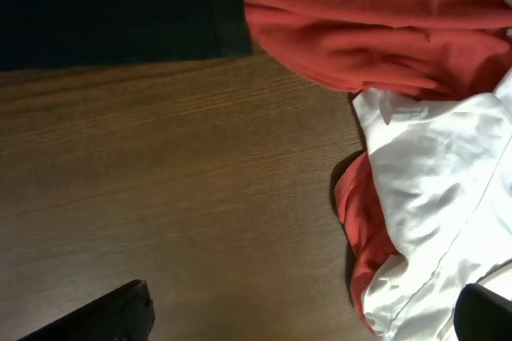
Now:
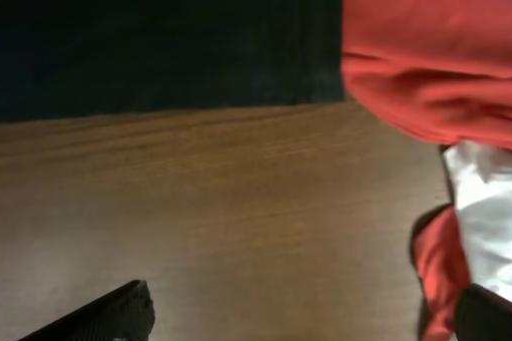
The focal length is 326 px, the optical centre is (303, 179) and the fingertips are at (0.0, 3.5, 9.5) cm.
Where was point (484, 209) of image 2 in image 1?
[391, 151]
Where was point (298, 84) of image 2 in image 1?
[207, 38]
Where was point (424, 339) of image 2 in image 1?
[351, 283]
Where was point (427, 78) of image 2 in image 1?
[329, 28]
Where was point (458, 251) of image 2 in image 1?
[372, 194]
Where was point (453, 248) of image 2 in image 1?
[368, 191]
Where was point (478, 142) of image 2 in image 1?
[380, 89]
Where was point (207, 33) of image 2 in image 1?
out of view
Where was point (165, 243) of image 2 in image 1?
[86, 210]
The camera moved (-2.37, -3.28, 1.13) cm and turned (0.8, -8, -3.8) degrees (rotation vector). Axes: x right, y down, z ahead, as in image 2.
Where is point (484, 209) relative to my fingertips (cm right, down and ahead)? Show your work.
In image 1: (391, 151)
Lens distortion: small
With the camera's turn undone = (391, 151) rotated by (-0.8, 8, 3.8) degrees = (444, 162)
Disparity in y = 162 - 209 = -47 px
Pixels from centre = 162 - 179 = -17 px
Depth = (focal length × move down - pixels from centre × move ahead) / disparity = (326 × (-3.28) - (-17) × 1.13) / (-47) = (-1069.28 - (-19.21)) / (-47) = -1050.07 / (-47) = 22.3 cm
Right of the camera = (x - centre x) × depth / focal length = (484 - 303) × 22.3 / 326 = 12.4 cm
Down from the camera = (y - centre y) × depth / focal length = (209 - 179) × 22.3 / 326 = 2.1 cm
Offset = (right, down, depth) - fingertips = (12.4, 2.1, 22.3) - (0.0, 3.5, 9.5) = (12.4, -1.4, 12.8) cm
Between the fingers? no
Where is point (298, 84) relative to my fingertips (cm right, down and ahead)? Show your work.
In image 1: (207, 38)
Lens distortion: small
With the camera's turn undone = (207, 38) rotated by (-0.8, 8, 3.8) degrees = (264, 43)
Disparity in y = 43 - 84 = -41 px
Pixels from centre = 43 - 179 = -136 px
Depth = (focal length × move down - pixels from centre × move ahead) / disparity = (326 × (-3.28) - (-136) × 1.13) / (-41) = (-1069.28 - (-153.68)) / (-41) = -915.6 / (-41) = 22.3 cm
Right of the camera = (x - centre x) × depth / focal length = (298 - 303) × 22.3 / 326 = -0.3 cm
Down from the camera = (y - centre y) × depth / focal length = (84 - 179) × 22.3 / 326 = -6.5 cm
Offset = (right, down, depth) - fingertips = (-0.3, -6.5, 22.3) - (0.0, 3.5, 9.5) = (-0.3, -10.0, 12.8) cm
Between the fingers? no
